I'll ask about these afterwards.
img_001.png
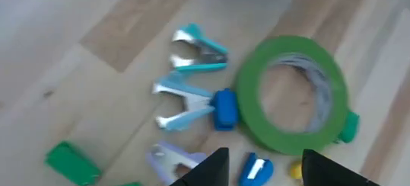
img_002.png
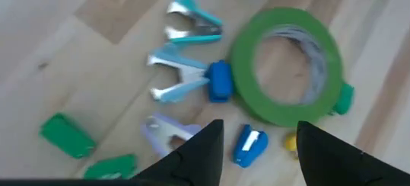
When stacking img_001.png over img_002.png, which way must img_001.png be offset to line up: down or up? up
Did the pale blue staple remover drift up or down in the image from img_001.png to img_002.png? up
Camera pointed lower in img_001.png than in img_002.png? no
